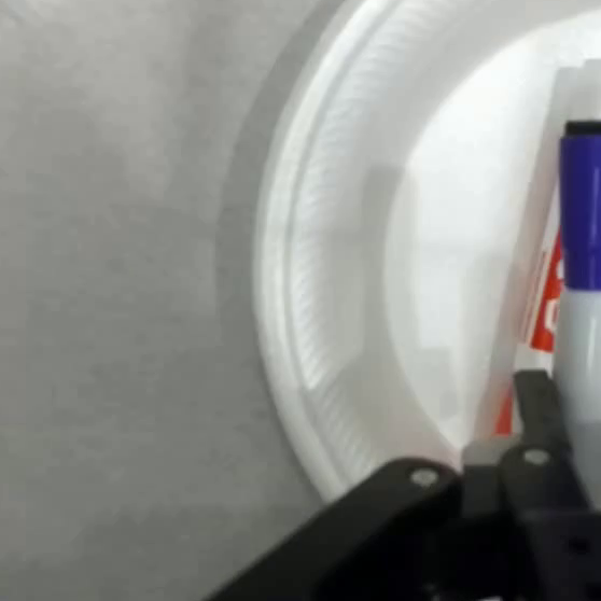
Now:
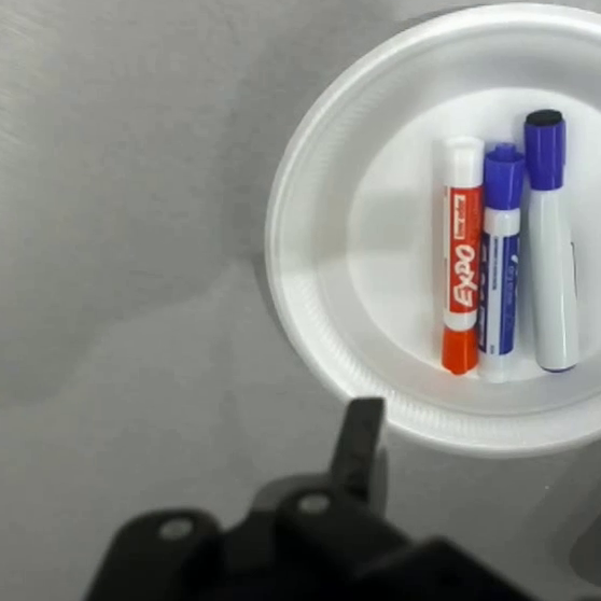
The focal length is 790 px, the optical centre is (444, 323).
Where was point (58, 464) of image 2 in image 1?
out of view
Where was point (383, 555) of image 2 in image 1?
on the gripper
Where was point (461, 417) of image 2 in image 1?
hidden
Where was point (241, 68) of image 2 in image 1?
out of view
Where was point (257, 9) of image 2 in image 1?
out of view
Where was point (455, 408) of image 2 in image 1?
hidden
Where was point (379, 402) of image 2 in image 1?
moved
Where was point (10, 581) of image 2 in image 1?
out of view
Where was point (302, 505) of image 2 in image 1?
on the gripper
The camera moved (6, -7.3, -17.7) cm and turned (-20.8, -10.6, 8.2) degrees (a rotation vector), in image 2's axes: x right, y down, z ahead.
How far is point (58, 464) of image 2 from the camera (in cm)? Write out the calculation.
In image 1: out of view, so can't triangulate
Depth ≈ 45.6 cm
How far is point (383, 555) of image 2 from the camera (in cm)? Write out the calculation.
In image 1: it moves with the camera, so can't triangulate
Depth ≈ 9.9 cm
